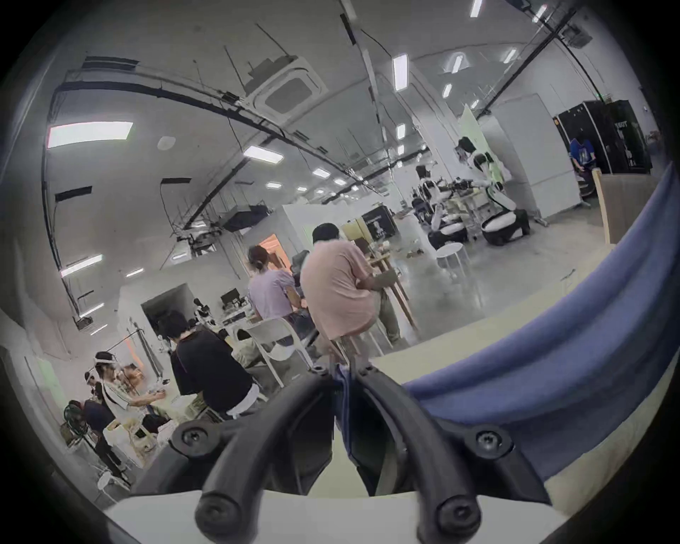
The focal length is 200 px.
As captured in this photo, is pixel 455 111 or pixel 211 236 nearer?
pixel 455 111

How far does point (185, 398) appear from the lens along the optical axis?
1048mm

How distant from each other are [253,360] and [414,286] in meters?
2.21

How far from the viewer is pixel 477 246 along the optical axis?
259.7 centimetres

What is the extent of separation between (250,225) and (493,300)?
726.2 cm

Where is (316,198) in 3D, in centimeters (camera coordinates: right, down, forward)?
(-98.3, -308.8, 797.2)

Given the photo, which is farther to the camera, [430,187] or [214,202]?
[214,202]

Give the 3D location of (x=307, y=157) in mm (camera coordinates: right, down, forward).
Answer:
(-1154, -3997, 6219)

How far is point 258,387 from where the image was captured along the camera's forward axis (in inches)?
45.92

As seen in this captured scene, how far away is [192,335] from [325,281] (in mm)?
954

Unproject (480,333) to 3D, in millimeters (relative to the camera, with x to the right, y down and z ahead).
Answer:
(552, 240, 650)

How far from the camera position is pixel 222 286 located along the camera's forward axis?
252.28 inches

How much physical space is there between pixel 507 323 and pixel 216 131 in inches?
236.91

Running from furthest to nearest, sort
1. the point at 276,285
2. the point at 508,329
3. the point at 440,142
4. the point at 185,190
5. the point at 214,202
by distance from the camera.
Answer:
the point at 214,202, the point at 185,190, the point at 440,142, the point at 276,285, the point at 508,329

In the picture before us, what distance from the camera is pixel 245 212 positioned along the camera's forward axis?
5.81 meters

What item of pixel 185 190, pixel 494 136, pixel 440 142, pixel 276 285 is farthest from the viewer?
pixel 185 190

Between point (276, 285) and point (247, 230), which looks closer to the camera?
point (276, 285)

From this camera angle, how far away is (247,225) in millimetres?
6567

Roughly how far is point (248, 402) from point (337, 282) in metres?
0.97

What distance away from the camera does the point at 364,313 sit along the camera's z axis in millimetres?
1236

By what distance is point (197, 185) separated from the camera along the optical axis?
17.027 feet

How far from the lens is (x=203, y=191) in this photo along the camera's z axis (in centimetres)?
567.1

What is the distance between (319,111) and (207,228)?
5333 millimetres
